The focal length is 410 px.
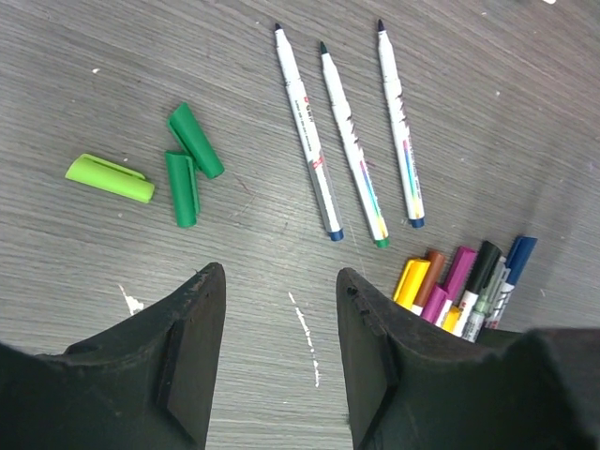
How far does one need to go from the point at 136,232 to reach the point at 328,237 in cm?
11.9

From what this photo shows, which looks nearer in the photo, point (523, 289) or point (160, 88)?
point (160, 88)

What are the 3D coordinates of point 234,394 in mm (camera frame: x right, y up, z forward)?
(-44, -114, 269)

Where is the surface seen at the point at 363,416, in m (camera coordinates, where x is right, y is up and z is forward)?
(0.015, -0.045, 0.095)

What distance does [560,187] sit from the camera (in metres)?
0.337

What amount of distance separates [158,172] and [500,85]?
241 mm

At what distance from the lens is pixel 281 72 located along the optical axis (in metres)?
0.231

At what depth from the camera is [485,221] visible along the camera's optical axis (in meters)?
0.315

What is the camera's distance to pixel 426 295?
0.972ft

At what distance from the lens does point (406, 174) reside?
0.270 metres

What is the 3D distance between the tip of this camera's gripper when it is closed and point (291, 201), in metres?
0.108

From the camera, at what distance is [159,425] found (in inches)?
2.83

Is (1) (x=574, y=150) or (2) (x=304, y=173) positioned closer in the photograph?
(2) (x=304, y=173)

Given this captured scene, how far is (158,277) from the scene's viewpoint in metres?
0.232

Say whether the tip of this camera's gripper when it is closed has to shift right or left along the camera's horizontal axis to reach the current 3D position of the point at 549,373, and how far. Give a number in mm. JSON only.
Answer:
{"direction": "right", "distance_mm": 29}

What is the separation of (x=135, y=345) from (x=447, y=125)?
262mm

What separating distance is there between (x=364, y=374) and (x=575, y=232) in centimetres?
34.6

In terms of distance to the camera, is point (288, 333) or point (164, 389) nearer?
point (164, 389)

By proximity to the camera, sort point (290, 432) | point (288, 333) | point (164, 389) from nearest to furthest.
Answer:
point (164, 389)
point (288, 333)
point (290, 432)

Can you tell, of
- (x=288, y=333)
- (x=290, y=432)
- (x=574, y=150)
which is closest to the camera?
(x=288, y=333)

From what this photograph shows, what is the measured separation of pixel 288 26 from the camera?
8.94 inches

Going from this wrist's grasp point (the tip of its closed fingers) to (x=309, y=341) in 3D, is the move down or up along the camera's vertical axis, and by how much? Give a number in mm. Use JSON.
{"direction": "down", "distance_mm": 62}

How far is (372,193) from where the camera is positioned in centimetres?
26.1

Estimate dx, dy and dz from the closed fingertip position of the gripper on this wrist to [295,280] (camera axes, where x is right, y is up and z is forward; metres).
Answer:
(0.005, -0.018, 0.117)

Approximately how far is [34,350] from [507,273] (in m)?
0.330

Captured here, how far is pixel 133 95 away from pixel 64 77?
1.28 inches

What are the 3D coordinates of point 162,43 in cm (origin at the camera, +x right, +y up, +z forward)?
(-7.1, 9.3, 20.5)
